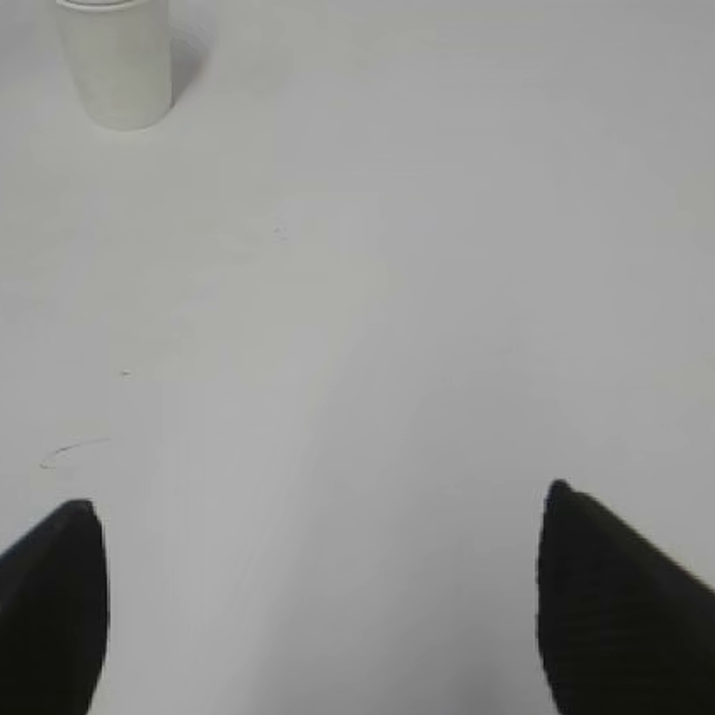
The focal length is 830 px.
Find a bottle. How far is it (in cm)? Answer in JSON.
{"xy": [114, 38], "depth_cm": 43.9}
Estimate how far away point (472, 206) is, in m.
0.47
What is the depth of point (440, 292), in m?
0.43
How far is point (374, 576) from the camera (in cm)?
34.1
